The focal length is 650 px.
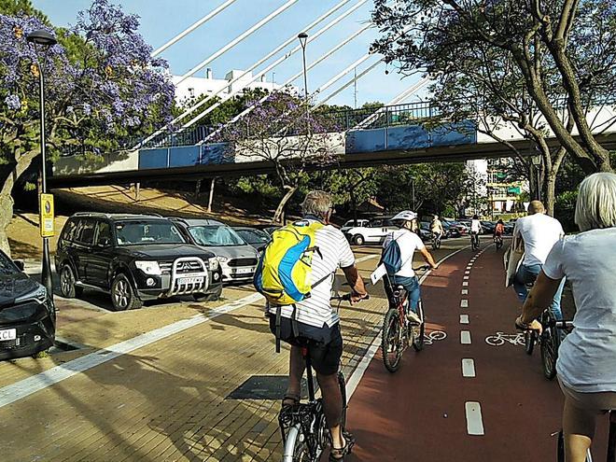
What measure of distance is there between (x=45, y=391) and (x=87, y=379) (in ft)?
1.82

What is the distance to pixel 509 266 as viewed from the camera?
7853 millimetres

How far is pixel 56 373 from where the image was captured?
7682mm

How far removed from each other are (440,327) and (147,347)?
4.49 m

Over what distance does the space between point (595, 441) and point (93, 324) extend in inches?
331

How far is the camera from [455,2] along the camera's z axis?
1187 cm

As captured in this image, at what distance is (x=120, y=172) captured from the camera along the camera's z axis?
35.8 meters

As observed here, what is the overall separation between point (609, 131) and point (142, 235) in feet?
61.7

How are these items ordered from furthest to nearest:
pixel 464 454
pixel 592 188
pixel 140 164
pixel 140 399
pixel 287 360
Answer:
pixel 140 164
pixel 287 360
pixel 140 399
pixel 464 454
pixel 592 188

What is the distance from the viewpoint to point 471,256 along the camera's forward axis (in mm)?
26108

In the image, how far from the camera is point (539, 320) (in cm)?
699

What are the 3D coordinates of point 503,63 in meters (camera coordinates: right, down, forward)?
(5.81, -4.96, 18.97)

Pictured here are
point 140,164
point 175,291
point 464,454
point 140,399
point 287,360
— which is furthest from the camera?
point 140,164

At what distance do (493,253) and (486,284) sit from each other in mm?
12475

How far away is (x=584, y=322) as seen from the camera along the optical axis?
2.79 meters

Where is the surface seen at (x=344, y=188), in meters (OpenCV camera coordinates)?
(2.64, -3.06, 46.05)

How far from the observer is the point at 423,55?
48.3 feet

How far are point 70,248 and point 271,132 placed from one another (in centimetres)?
1841

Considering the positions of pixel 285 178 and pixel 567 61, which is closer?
pixel 567 61

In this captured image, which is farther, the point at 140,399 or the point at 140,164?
the point at 140,164

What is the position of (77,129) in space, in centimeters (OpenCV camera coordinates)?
(-902, -398, 2570)

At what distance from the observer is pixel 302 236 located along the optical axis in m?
3.83

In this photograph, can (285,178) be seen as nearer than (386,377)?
No
